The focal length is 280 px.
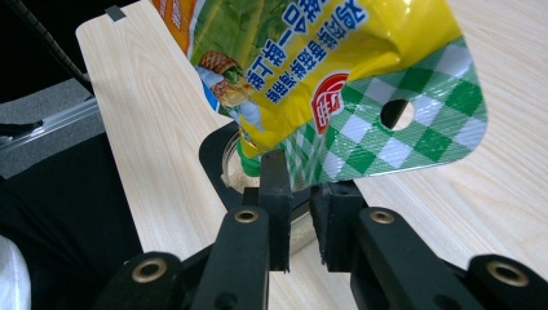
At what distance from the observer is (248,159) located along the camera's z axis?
0.145 m

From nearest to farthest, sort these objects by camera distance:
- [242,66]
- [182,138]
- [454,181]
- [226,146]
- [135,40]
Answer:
[242,66] < [226,146] < [454,181] < [182,138] < [135,40]

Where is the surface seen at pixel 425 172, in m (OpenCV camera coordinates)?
(0.130, 0.015, 0.239)

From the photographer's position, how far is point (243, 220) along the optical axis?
0.230 feet

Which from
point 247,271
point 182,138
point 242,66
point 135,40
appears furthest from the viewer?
point 135,40

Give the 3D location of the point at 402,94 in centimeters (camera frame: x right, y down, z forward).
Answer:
(2.9, -1.3, 6.3)

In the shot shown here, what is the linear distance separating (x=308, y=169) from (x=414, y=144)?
3.1 cm

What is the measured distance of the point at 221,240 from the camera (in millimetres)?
63

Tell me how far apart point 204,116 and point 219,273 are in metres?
0.264

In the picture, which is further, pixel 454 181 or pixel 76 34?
pixel 76 34

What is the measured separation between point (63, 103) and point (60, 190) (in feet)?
3.879

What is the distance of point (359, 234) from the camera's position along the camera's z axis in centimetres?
7.1

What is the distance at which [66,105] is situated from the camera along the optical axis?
4.182ft

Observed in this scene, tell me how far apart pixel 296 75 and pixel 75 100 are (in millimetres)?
1537

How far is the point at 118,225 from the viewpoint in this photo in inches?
13.68

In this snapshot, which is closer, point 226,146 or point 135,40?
point 226,146

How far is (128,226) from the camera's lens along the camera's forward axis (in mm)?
348

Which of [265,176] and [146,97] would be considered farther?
[146,97]

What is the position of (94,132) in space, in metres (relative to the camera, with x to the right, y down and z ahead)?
(-0.745, -0.093, 1.164)

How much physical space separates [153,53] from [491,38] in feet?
1.369

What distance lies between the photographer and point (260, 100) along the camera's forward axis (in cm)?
9.9

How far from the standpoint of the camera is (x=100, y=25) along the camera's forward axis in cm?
43.4

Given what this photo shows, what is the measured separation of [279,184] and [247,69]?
5.7cm
